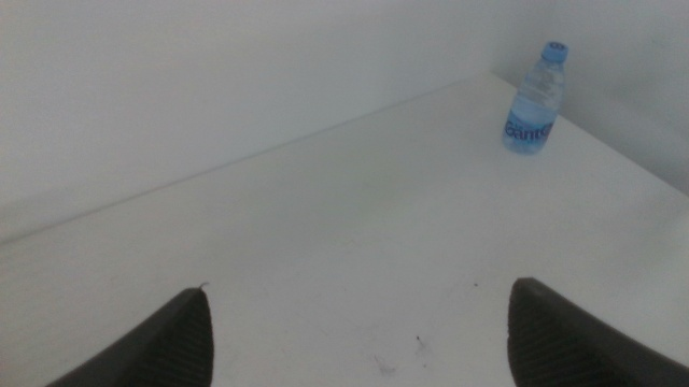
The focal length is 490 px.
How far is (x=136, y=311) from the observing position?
1.730 ft

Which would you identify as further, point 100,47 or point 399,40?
point 399,40

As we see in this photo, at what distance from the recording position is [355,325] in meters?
0.524

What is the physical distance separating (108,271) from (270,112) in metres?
0.291

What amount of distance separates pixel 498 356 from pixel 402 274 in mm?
137

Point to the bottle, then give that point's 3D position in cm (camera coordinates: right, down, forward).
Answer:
[535, 99], at (25.7, -13.4, 67.7)

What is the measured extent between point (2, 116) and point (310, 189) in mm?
356

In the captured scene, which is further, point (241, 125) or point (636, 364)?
point (241, 125)

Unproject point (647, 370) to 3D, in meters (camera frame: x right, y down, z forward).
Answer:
(0.046, 0.027, 0.075)

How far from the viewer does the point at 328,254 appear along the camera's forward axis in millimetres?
594

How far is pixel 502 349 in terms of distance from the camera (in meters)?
0.508

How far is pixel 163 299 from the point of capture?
1.771ft

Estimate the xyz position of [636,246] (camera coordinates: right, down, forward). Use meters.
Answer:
(0.362, 0.064, 0.618)

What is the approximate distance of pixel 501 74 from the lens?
946 mm

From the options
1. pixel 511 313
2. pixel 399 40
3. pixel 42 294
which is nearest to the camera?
pixel 511 313

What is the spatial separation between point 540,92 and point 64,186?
0.622 meters

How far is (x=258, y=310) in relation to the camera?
53.3 centimetres

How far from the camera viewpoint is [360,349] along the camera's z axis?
50.3 centimetres
